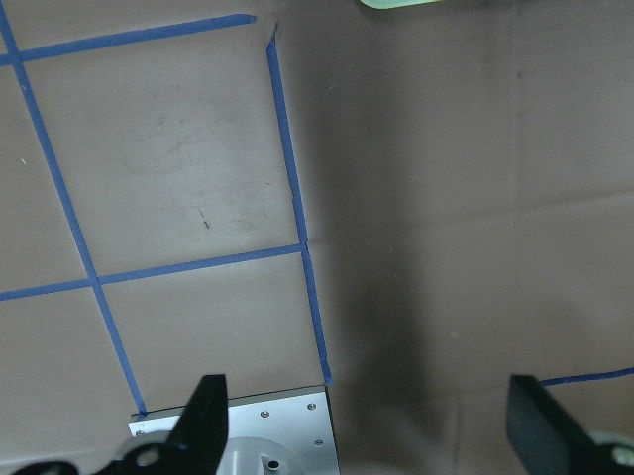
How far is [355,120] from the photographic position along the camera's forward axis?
0.47 m

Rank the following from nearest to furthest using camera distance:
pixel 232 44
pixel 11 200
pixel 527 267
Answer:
pixel 232 44, pixel 11 200, pixel 527 267

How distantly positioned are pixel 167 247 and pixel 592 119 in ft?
1.56

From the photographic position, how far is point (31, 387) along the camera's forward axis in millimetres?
561

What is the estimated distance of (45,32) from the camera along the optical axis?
421 millimetres

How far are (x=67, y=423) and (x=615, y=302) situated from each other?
2.292ft

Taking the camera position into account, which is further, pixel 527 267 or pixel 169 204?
pixel 527 267

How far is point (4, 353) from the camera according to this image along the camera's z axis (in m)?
0.54

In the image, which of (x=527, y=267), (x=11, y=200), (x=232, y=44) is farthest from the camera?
(x=527, y=267)

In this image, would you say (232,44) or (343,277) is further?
(343,277)

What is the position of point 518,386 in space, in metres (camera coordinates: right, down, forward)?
(0.054, 0.042, 0.129)

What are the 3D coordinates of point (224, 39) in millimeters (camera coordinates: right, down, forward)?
(-94, -185, 434)

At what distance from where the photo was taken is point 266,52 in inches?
17.36

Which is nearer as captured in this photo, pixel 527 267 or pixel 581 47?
pixel 581 47

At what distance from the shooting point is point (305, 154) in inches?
18.87

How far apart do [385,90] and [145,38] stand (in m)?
0.23

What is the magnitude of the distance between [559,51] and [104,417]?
0.67 metres

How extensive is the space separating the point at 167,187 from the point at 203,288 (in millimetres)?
121

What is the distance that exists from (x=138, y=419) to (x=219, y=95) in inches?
16.06

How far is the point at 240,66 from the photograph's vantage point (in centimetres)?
44.4

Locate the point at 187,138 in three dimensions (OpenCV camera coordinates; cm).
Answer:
(-13.8, -9.9, 46.5)

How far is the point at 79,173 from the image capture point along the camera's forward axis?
47.1 cm

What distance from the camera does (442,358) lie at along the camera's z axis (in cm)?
58.1
